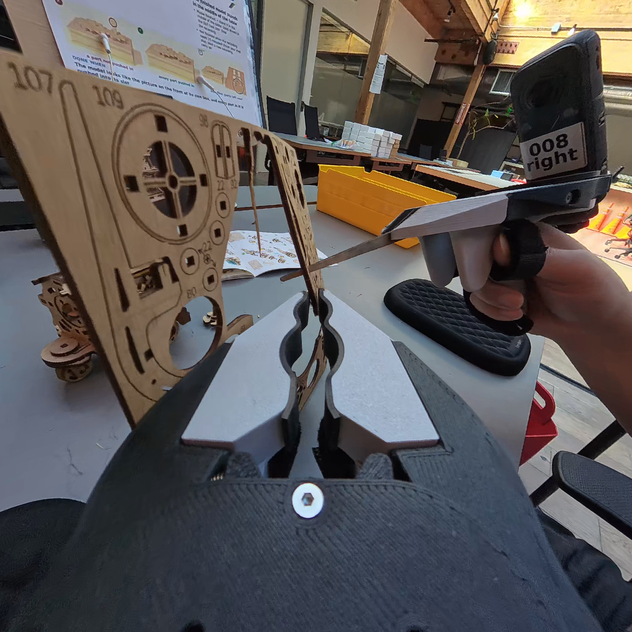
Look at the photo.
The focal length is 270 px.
| farther one between the spot at (499, 309) and the upright plywood sheet near (301, 219) | The spot at (499, 309). |
| the spot at (142, 241) camera depth | 6.1 cm. |
| the spot at (586, 22) camera depth | 465.2 cm. |
| farther of the spot at (374, 257) and the spot at (466, 274) | The spot at (374, 257). |
| the spot at (521, 341) distance from viewpoint | 32.7 cm. |
